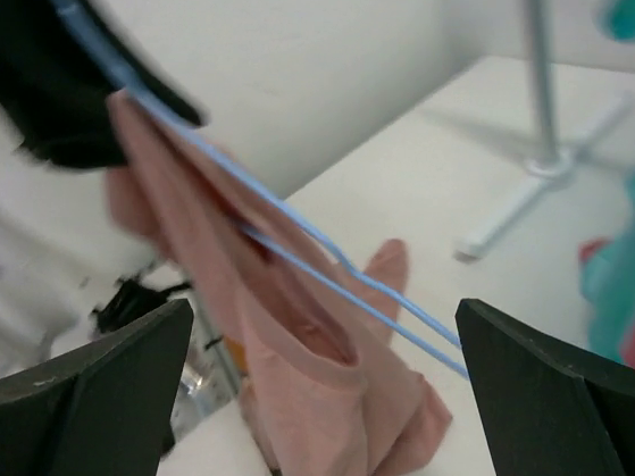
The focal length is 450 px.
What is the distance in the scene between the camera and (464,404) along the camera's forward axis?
0.439 metres

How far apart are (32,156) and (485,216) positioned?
524 mm

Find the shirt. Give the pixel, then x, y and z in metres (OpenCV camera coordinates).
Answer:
(312, 416), at (-0.003, 0.125, 0.312)

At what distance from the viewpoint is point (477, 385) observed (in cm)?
12.9

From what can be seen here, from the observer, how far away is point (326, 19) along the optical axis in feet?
2.899

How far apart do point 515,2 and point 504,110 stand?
8.60 inches

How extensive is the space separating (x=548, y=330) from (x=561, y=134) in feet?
1.155

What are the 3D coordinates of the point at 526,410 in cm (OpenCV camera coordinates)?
(4.6, 3.8, 9.7)

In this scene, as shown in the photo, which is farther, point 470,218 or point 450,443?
point 470,218

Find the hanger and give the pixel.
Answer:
(285,208)

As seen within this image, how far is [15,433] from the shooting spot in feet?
0.216

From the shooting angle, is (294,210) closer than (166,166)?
No

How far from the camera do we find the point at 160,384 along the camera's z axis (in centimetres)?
12.1

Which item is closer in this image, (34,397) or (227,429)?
(34,397)

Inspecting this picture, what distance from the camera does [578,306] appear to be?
1.510 feet

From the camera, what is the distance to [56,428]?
75 millimetres

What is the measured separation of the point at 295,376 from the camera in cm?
29.9

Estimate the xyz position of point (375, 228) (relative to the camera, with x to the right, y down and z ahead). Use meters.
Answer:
(0.089, -0.014, 0.687)

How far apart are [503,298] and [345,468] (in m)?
0.279
